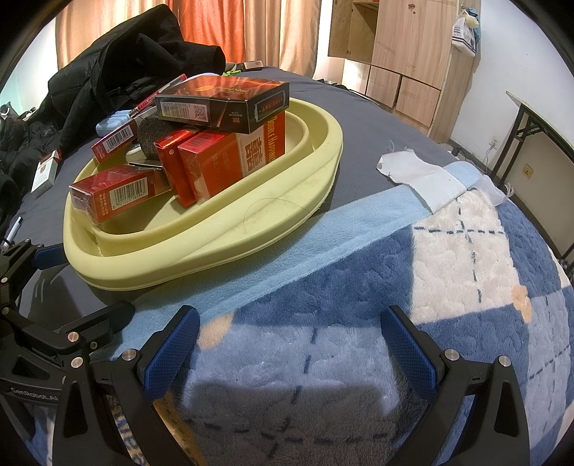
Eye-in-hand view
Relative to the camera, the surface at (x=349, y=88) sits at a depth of 166.1 cm.
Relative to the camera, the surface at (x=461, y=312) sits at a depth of 10.5 cm.
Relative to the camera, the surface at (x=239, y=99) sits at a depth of 11.2 cm.
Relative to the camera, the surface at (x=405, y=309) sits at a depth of 11.3 cm.
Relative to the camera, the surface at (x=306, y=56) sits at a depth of 147.2 cm.
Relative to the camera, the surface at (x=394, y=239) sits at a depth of 14.0 cm.
